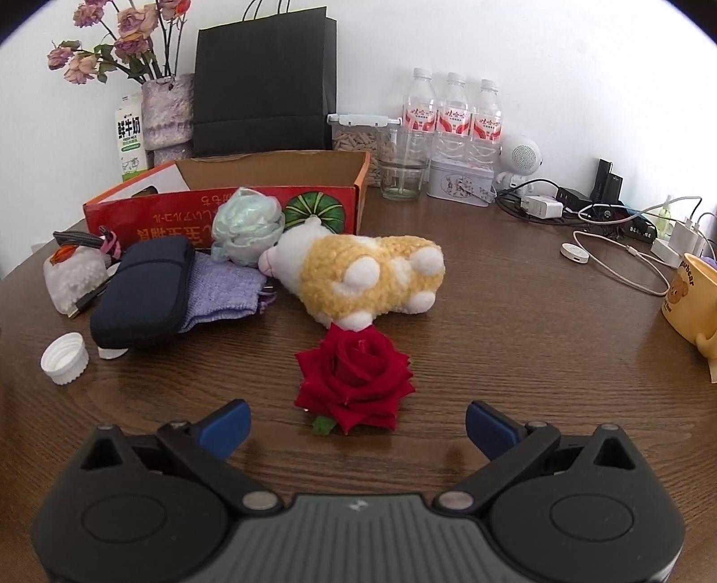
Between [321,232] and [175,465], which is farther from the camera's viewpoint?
[321,232]

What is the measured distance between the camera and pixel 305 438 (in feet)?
0.51

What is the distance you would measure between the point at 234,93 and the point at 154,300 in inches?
18.41

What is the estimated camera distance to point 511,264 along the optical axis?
324 mm

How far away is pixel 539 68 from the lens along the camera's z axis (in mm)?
428

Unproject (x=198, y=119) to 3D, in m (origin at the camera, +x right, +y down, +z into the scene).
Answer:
(-0.292, -0.369, 0.467)

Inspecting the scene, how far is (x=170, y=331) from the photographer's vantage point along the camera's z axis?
0.595 feet

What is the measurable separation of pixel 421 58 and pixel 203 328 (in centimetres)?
59.3

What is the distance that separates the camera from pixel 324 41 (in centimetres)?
37.4

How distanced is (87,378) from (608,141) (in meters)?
0.89

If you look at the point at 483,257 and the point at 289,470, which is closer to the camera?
the point at 289,470

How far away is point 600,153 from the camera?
19.81 inches

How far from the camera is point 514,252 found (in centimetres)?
35.2

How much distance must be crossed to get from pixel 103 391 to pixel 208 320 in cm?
8.9

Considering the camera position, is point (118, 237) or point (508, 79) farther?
point (508, 79)

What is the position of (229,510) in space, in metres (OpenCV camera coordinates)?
(-0.026, 0.037, 0.055)

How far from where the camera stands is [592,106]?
44.6 cm
